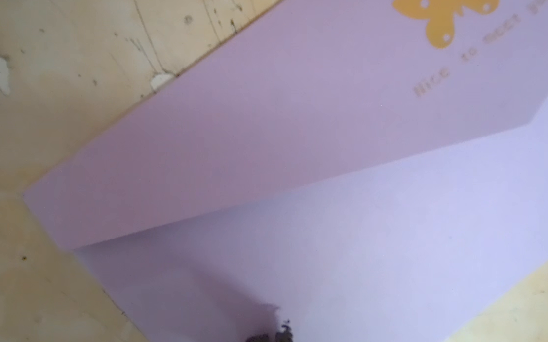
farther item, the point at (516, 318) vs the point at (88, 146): The point at (516, 318).
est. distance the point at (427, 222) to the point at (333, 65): 5.1 centimetres.
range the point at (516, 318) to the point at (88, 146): 14.0 centimetres.
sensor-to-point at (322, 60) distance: 8.2 centimetres.
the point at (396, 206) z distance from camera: 9.5 centimetres.
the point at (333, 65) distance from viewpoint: 8.3 centimetres.
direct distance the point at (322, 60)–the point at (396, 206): 4.4 centimetres.
